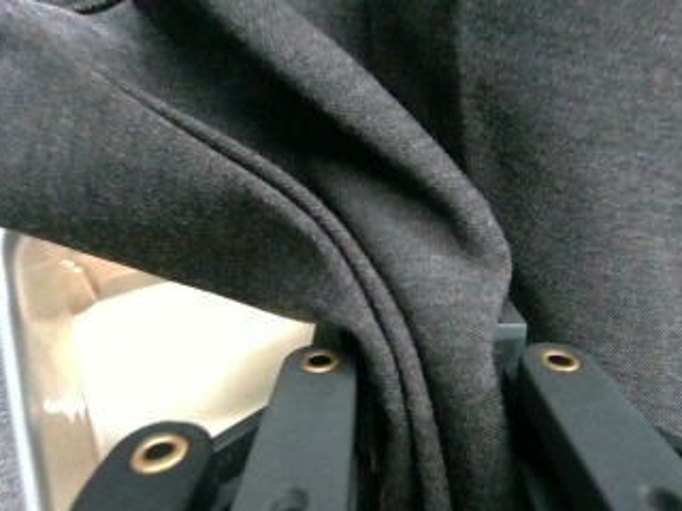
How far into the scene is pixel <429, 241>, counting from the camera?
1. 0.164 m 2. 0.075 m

2

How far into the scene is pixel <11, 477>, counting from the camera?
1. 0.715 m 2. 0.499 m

1

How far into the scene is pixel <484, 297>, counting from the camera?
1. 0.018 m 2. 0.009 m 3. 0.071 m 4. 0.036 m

3

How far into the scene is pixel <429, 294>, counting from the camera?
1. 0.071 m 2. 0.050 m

1

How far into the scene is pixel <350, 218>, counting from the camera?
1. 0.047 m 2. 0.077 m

2

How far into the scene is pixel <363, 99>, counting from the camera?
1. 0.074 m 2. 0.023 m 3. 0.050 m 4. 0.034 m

1

